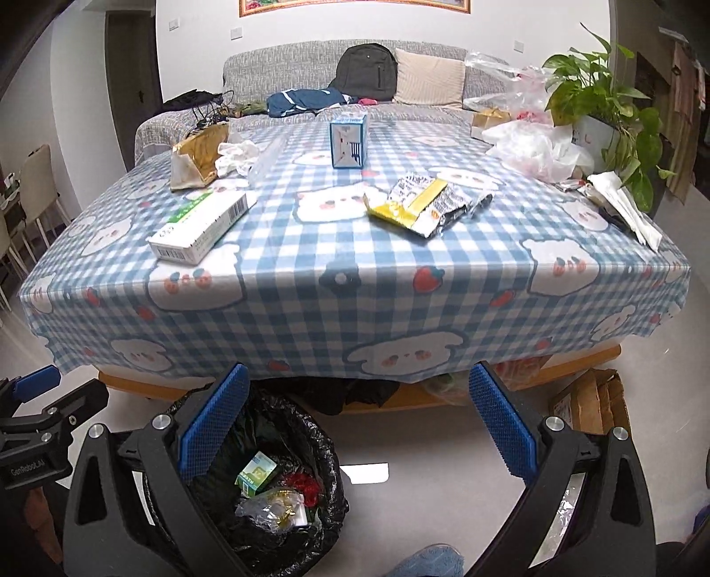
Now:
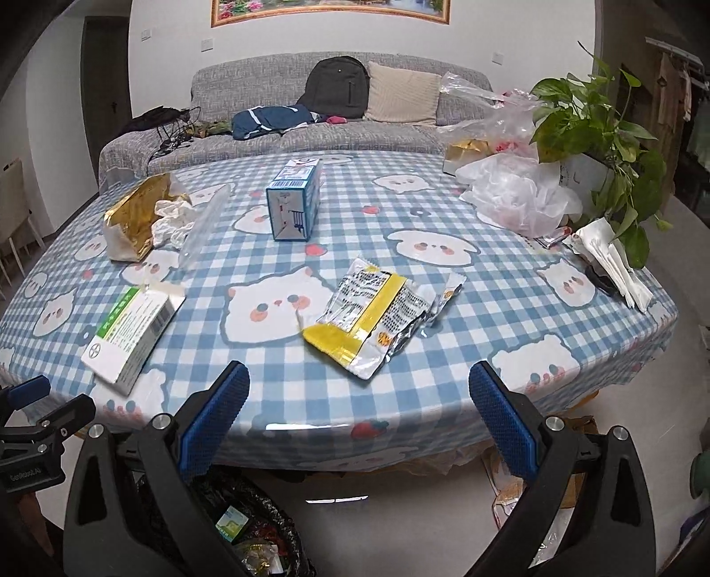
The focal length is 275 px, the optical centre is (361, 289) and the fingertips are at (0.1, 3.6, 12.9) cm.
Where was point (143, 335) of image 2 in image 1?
[221, 215]
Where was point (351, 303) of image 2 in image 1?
[407, 192]
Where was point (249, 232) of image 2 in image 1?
[309, 164]
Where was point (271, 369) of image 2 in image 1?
[342, 234]
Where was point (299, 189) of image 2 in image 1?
[358, 124]
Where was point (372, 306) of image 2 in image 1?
[424, 194]
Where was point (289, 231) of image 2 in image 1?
[347, 160]
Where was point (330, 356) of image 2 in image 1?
[393, 222]
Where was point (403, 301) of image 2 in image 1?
[447, 195]
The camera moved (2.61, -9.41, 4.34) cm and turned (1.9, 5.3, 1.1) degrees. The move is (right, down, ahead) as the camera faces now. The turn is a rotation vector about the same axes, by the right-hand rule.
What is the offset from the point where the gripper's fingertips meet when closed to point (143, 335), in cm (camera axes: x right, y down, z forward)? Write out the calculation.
In image 1: (221, 215)
Lens distortion: too large to triangulate
Depth ≈ 16.5 cm
Right of the camera ≈ -17.5 cm
Down from the camera ≈ 3.7 cm
Offset = (right, down, depth) - fingertips = (-17.5, 3.7, 16.5) - (0.1, 3.6, 12.9) = (-17.6, 0.1, 3.6) cm
Between the fingers? no
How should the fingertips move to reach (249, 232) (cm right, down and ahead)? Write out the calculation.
In image 1: (309, 164)
Lens distortion: too large to triangulate
Depth ≈ 31.1 cm
Right of the camera ≈ -13.7 cm
Down from the camera ≈ -6.9 cm
Offset = (right, down, depth) - fingertips = (-13.7, -6.9, 31.1) - (0.1, 3.6, 12.9) = (-13.8, -10.5, 18.2) cm
Between the fingers? no
